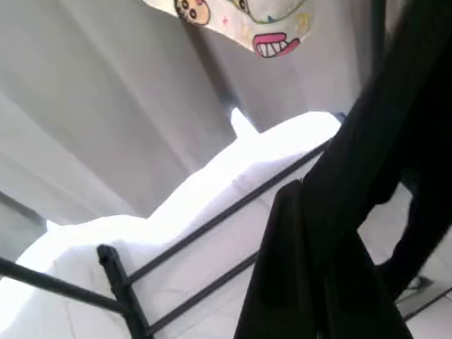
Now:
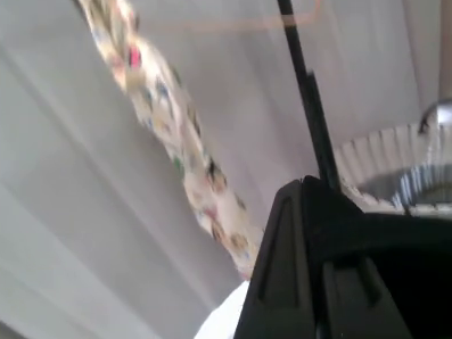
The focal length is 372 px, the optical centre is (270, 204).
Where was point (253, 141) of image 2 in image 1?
out of view
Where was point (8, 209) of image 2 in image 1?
out of view
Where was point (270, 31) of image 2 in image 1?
out of view
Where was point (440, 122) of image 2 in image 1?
out of view
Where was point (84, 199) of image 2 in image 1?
out of view
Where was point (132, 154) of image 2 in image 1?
out of view
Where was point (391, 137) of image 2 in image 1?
out of view
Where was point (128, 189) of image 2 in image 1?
out of view
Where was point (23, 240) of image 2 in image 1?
out of view
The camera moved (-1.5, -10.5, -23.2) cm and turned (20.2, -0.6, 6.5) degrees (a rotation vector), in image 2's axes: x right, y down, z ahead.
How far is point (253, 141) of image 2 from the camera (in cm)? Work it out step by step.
Same point in image 1: out of view, so can't triangulate
Depth ≈ 114.3 cm
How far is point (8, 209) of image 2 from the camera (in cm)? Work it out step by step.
Same point in image 1: out of view, so can't triangulate
Depth ≈ 83.3 cm
